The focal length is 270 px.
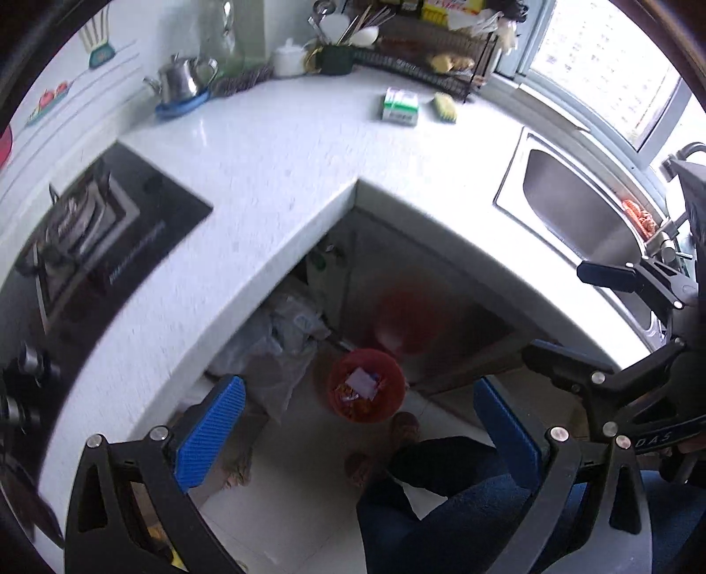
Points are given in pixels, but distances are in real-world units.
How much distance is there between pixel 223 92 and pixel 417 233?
48.7 cm

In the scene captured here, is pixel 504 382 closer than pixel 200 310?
No

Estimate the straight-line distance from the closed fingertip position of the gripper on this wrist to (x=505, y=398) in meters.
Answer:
0.072

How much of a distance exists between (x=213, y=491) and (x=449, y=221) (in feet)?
3.516

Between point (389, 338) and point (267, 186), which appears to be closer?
point (267, 186)

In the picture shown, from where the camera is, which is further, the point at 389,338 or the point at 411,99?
the point at 389,338

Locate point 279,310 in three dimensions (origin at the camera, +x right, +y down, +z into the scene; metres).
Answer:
(-0.197, 0.037, 0.670)

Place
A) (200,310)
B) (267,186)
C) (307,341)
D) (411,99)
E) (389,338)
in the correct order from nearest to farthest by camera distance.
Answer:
(200,310), (267,186), (411,99), (389,338), (307,341)

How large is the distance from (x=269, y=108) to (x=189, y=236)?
11.40 inches

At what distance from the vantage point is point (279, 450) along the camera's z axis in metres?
0.825

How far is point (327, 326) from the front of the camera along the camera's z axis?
846mm

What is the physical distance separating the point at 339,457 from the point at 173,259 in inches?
34.62

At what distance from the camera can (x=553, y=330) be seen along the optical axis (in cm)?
27.1

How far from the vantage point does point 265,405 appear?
29.44 inches

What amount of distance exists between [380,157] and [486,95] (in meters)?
0.512

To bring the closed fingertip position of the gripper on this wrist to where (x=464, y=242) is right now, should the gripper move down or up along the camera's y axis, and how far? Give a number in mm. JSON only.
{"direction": "up", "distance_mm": 92}

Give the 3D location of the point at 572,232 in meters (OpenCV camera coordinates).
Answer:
(0.584, -0.172, 0.542)

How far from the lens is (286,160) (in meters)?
0.298

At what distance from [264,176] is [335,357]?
810 millimetres

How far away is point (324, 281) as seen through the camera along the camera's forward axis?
1.987ft

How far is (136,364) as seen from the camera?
0.579 feet

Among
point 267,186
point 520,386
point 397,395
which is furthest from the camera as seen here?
point 397,395

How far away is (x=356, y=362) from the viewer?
848 mm

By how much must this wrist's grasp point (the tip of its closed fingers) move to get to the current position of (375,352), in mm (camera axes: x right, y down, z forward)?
(55, 129, 636)

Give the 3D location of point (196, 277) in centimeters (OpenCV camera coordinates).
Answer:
(-14.9, -1.7, 22.0)

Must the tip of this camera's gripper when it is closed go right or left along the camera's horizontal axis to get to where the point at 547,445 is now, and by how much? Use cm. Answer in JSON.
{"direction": "right", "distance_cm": 5.8}

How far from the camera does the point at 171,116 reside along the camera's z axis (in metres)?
0.350
